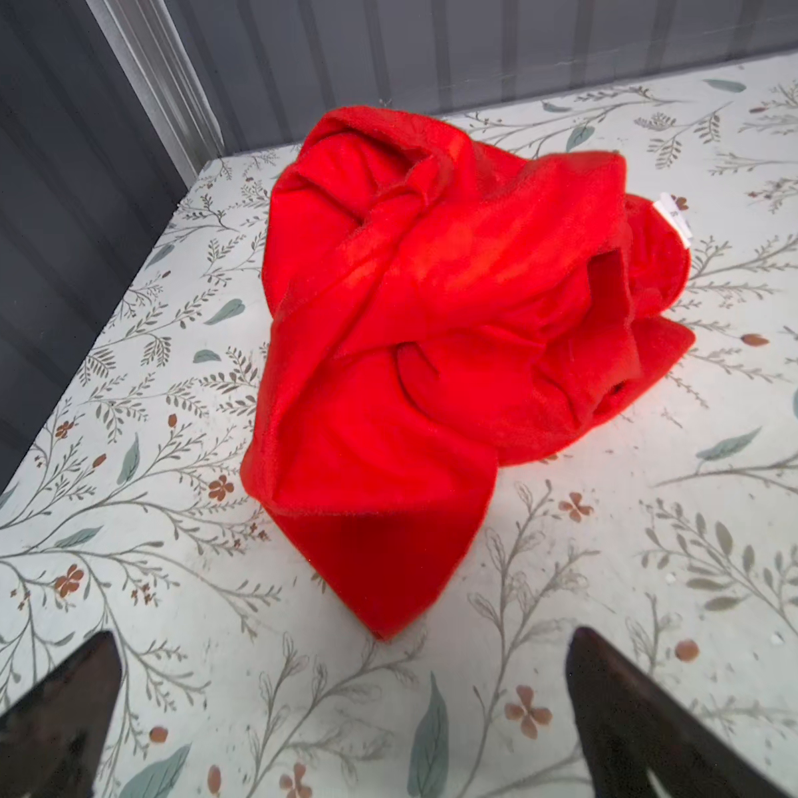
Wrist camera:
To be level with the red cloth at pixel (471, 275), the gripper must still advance ten centimetres.
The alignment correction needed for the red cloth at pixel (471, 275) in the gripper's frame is five centimetres right and five centimetres up.
